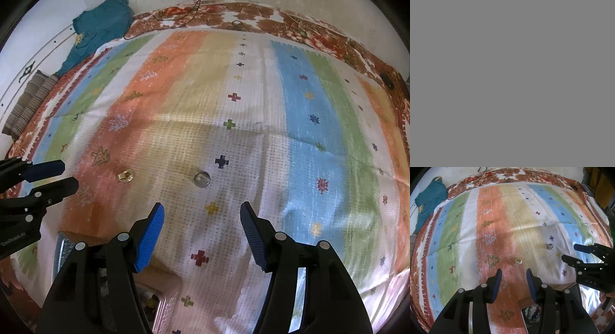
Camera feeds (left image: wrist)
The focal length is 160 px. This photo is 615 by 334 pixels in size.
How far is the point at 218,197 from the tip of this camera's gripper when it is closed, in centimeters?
4.9

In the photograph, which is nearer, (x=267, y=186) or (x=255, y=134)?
(x=267, y=186)

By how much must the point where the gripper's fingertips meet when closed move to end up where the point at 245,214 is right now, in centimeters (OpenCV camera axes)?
(2.8, -0.3, -2.1)

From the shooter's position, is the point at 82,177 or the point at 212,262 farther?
the point at 82,177

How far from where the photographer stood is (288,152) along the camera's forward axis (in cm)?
18.7

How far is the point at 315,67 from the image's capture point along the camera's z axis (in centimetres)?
27.4

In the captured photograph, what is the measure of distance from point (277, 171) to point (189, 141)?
0.120 m

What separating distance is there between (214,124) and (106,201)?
0.612ft

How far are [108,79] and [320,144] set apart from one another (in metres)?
0.483

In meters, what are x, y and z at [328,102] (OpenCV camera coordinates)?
(0.251, -0.134, 0.224)

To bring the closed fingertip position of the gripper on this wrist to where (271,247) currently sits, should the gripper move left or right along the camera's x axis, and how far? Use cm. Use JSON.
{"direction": "right", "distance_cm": 3.4}

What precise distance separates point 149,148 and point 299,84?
0.996ft

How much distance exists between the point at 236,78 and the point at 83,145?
30.6cm

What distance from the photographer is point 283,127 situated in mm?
203

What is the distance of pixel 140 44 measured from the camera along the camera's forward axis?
36.9 centimetres

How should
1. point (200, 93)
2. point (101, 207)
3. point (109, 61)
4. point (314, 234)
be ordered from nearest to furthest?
point (314, 234)
point (101, 207)
point (200, 93)
point (109, 61)

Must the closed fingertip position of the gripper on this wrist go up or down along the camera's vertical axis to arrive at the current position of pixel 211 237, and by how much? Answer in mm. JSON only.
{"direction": "down", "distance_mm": 39}

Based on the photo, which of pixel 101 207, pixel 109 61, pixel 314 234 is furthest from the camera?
pixel 109 61

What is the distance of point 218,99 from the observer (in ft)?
0.757

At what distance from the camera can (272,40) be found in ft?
1.105

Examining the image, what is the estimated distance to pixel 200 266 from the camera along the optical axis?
0.148m

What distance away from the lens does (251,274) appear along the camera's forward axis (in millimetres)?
134

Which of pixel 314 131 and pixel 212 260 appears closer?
pixel 212 260

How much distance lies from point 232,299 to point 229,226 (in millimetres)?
87

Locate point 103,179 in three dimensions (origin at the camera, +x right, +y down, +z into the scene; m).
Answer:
(-0.149, 0.016, 0.199)

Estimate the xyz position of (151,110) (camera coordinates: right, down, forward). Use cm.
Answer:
(-8.9, -9.6, 23.9)

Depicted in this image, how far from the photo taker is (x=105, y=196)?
190mm
